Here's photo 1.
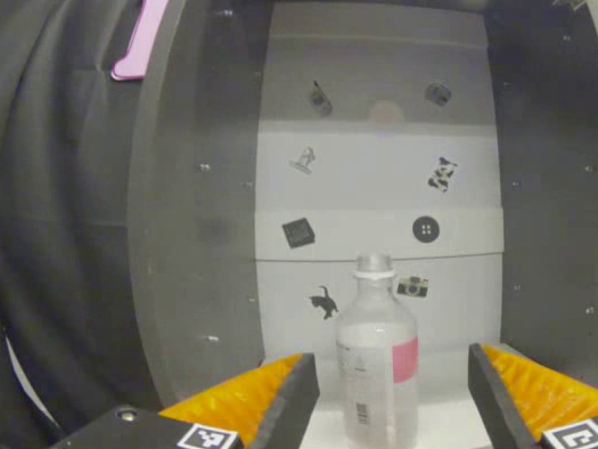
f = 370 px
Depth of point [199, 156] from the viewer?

30.8 cm

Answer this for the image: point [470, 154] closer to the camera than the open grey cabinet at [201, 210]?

no

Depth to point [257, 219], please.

54.2 cm

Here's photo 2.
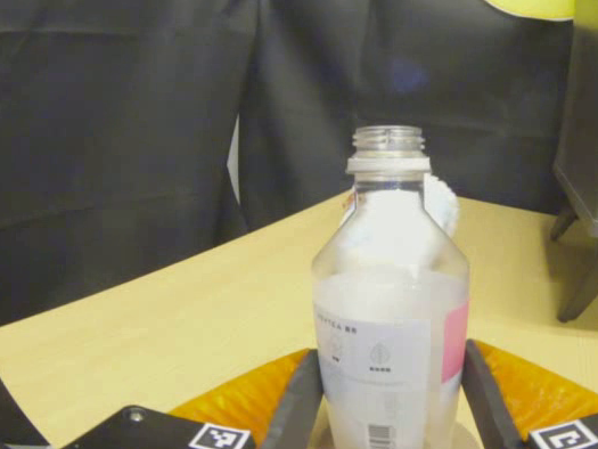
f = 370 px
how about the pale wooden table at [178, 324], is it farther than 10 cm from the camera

yes

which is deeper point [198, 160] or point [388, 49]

point [198, 160]

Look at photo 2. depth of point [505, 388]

9.9 cm

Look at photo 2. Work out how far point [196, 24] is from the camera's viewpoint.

71.3 cm

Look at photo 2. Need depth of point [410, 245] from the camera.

11.4 cm

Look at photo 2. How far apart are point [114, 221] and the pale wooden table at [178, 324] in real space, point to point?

49.6 cm

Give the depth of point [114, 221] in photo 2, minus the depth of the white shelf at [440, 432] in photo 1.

46.0 cm

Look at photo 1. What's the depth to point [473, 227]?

49.9 cm

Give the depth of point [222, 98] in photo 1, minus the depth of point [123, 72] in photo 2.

-28.7 cm

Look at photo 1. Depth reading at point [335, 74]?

53.4 cm

